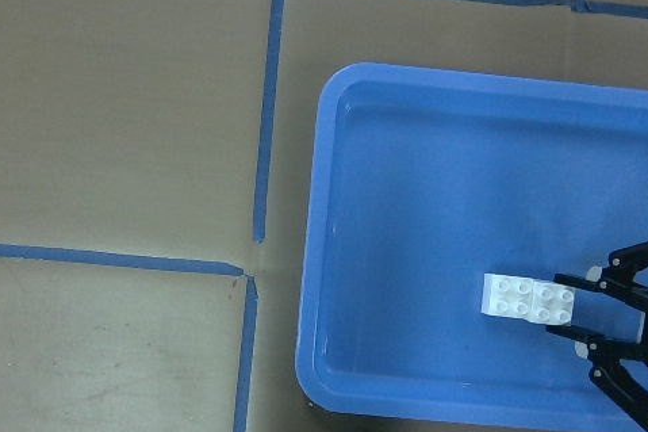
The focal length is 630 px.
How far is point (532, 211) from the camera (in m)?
0.510
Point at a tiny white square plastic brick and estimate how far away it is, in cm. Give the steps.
Location: (513, 297)
Opposite edges: (483, 292), (572, 307)
Size in pixels = sqrt((572 - 483)^2 + (307 - 292)^2) = 90 px
True size ≈ 6.9 cm
Depth = focal length * true size / size in pixels = 630 * 6.9 / 90 = 48.3 cm
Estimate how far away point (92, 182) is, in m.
0.504
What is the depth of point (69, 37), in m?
0.506
